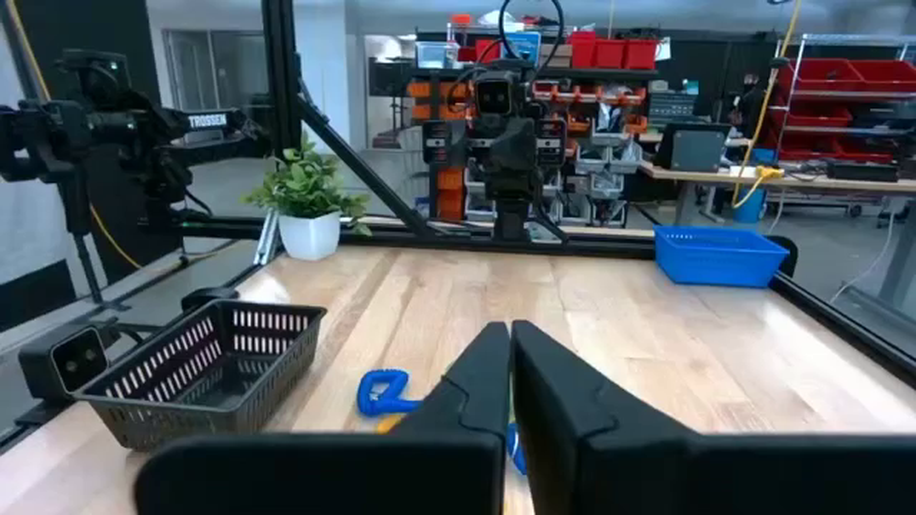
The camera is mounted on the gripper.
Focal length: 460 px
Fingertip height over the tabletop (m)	0.193
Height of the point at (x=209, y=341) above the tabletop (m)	0.025
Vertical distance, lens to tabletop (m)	0.248
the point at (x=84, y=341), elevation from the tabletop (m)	0.045
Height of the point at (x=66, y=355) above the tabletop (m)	0.041
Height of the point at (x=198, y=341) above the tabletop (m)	0.031
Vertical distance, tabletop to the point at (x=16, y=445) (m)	0.000
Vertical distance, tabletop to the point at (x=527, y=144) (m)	0.185
